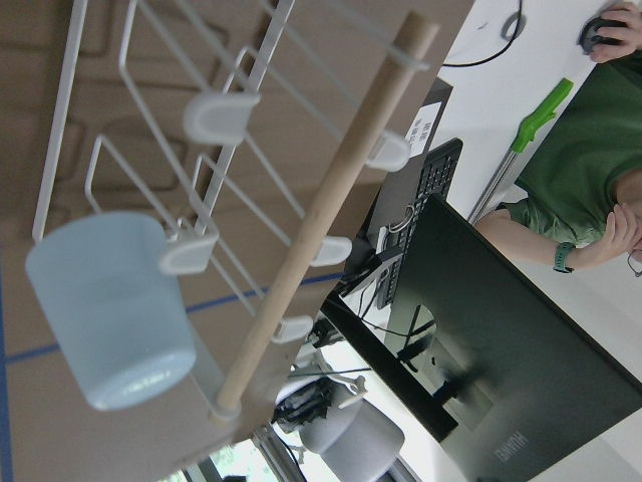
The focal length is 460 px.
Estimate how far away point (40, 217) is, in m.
0.32
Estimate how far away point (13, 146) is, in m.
0.28
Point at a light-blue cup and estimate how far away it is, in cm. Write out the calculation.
Location: (114, 311)
Endpoints: (82, 219), (153, 396)
Size in pixels = √((153 − 82)² + (396 − 219)²) = 191 px
Actual size ≈ 10.1 cm
Distance = focal length × actual size ÷ size in pixels = 460 × 10.1 ÷ 191 = 24.3 cm
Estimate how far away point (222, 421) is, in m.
0.29
